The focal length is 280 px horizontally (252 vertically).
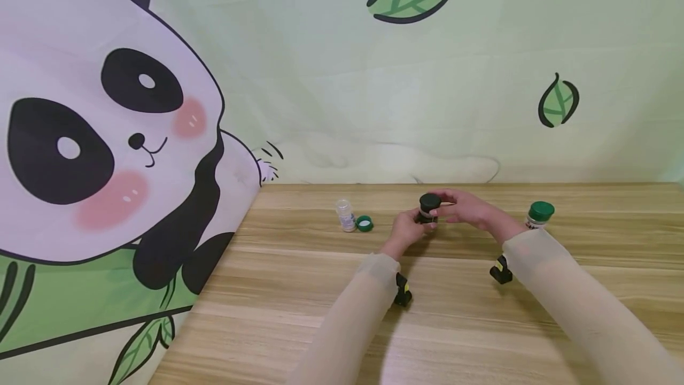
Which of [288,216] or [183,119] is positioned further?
[288,216]

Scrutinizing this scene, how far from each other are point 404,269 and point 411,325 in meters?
0.12

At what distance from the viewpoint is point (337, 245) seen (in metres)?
0.63

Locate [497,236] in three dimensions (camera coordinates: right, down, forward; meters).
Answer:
(0.251, 0.080, 0.459)

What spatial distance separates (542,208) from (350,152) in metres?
0.41

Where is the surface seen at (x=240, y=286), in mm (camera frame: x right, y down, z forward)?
(-226, 223, 593)

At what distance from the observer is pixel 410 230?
0.52 meters

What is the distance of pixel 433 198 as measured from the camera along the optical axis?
0.55m

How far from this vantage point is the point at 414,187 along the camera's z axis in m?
0.74

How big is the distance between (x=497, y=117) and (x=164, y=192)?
646mm

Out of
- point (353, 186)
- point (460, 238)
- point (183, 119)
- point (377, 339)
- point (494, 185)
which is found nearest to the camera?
point (377, 339)

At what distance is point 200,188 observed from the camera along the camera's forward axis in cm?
58.1

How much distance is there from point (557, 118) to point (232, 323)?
0.76m

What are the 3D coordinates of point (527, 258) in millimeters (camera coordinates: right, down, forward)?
(259, 106, 396)

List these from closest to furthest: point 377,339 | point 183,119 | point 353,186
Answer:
point 377,339 < point 183,119 < point 353,186

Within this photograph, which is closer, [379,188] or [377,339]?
[377,339]

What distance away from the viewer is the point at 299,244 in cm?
64.4

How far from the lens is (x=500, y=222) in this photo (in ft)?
1.49

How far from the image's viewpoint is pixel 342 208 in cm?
59.7

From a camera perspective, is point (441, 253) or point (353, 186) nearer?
point (441, 253)

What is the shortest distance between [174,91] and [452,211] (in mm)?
572

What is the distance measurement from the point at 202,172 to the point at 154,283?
0.824 feet

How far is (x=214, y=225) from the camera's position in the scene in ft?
2.06
